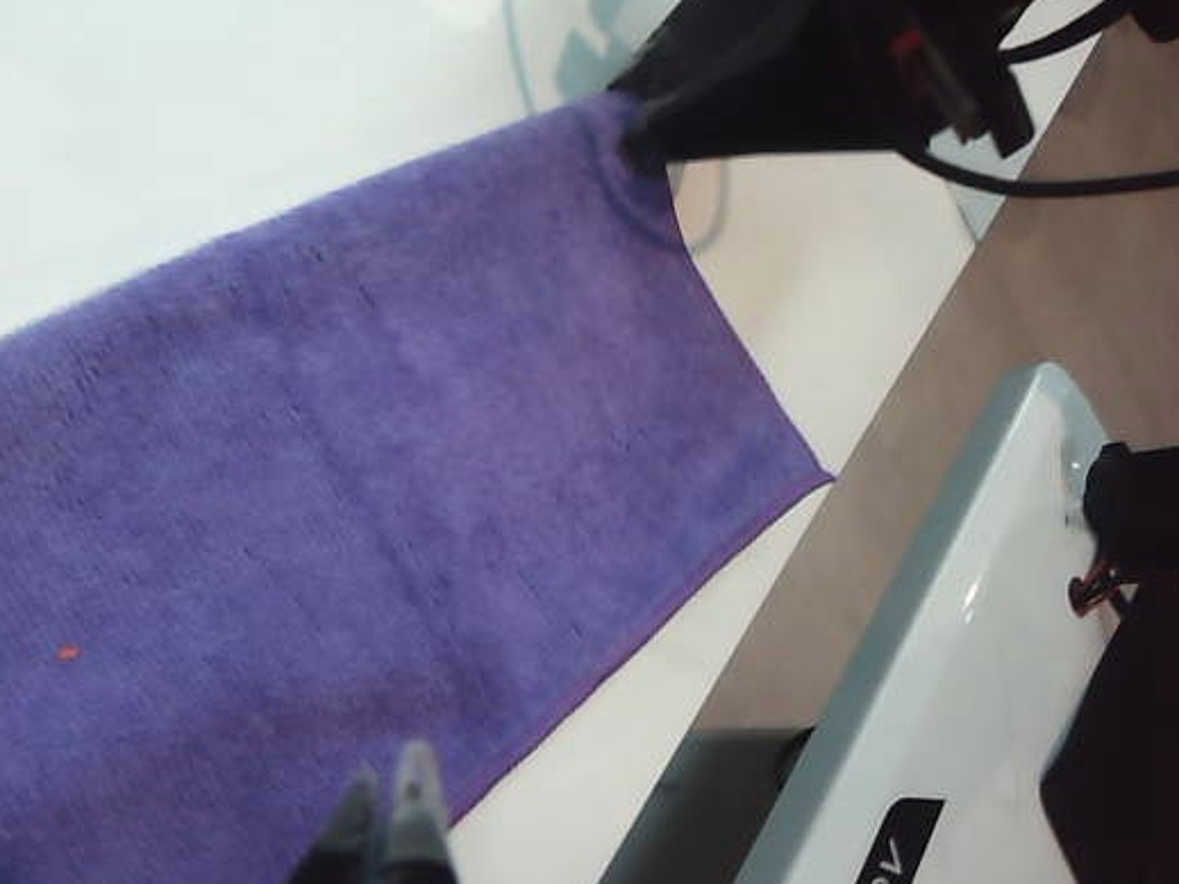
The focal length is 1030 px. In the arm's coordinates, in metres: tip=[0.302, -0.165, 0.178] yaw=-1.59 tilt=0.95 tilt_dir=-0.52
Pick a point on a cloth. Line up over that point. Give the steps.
Cloth: at (366, 476)
Where the gripper would land: (60, 759)
Gap right in the image ≈ 0.066 m
Gap up in the image ≈ 0.066 m
Image right, in the arm's axes = (cos(yaw), sin(yaw)) = (cos(-1.59), sin(-1.59)) = (-0.019, -1.000)
Image up, in the arm's axes = (-sin(yaw), cos(yaw)) = (1.000, -0.019)
Move = gap right × image right + gap up × image up = 0.066 × (-0.019, -1.000) + 0.066 × (1.000, -0.019) = (0.065, -0.067) m
Goal = tip + move = (0.302, -0.165) + (0.065, -0.067) = (0.367, -0.232) m
Length of the move = √(0.065² + (-0.067)²) = 0.093 m
Already lined up (within 0.02 m)? 0.093 ≥ 0.02, so no
